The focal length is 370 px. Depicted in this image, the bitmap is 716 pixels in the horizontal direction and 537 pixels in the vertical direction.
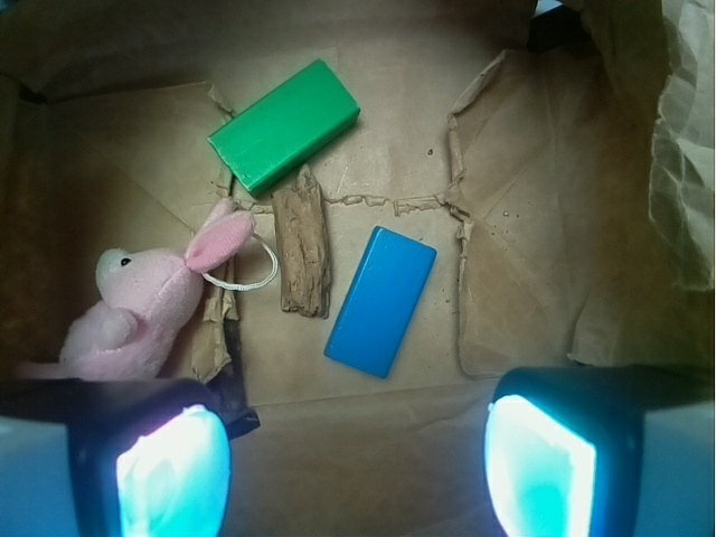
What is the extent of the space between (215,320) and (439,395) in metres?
0.11

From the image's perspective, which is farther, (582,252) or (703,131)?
(582,252)

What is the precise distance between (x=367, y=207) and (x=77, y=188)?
138 millimetres

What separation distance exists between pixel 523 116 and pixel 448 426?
0.15 meters

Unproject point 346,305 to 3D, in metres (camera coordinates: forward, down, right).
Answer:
(0.160, 0.014, 0.003)

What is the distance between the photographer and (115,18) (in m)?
0.14

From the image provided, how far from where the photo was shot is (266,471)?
6.72 inches

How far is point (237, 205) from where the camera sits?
16.9cm

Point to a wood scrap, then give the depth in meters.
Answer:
(304, 242), 0.159 meters

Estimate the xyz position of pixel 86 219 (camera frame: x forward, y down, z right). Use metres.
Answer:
(0.168, -0.025, -0.120)

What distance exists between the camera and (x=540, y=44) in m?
0.16

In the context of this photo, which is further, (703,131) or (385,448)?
(385,448)

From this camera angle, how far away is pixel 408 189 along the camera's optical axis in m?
0.17

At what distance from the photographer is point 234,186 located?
0.17 metres

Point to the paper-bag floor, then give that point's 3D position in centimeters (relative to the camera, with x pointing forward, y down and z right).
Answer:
(527,223), at (17.2, -2.4, 8.8)

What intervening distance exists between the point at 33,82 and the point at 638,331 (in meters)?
0.27

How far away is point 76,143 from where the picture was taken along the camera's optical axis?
6.59 inches

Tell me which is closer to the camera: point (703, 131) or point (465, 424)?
point (703, 131)

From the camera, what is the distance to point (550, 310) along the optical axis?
0.557 feet
